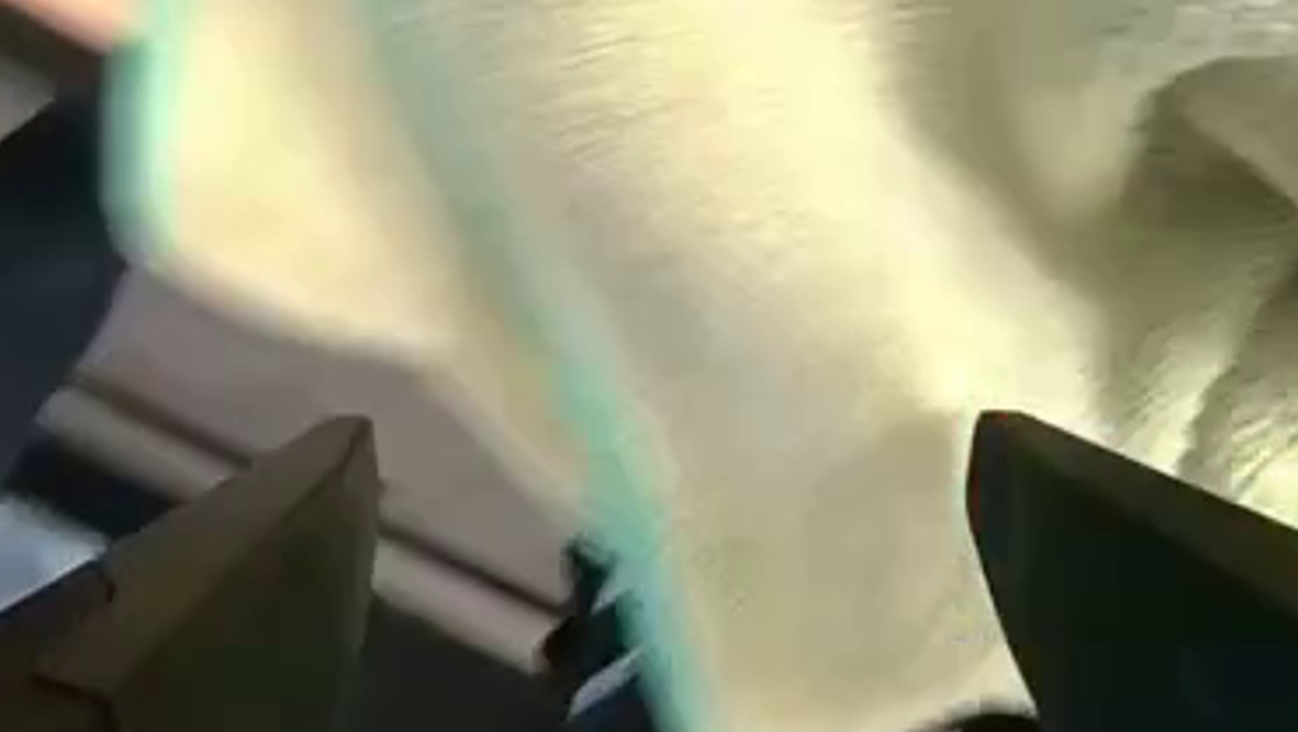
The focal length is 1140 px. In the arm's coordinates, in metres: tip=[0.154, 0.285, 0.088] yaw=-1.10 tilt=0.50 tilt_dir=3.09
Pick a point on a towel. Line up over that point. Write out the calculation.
Towel: at (865, 36)
Spot straight below the gripper: (736, 276)
Error right in the picture ~ 0.009 m
Error up in the picture ~ 0.022 m
Picture right, in the arm's axes = (cos(yaw), sin(yaw)) = (cos(-1.10), sin(-1.10)) = (0.454, -0.891)
Picture up, in the arm's axes = (-sin(yaw), cos(yaw)) = (0.891, 0.454)
Move = error right * picture right + error up * picture up = 0.009 * (0.454, -0.891) + 0.022 * (0.891, 0.454) = (0.024, 0.002) m
Target = tip + move = (0.154, 0.285) + (0.024, 0.002) = (0.178, 0.287) m
Length of the move = sqrt(0.024**2 + 0.002**2) = 0.024 m
Lined up before the move (within 0.02 m)? 0.024 >= 0.02, so no
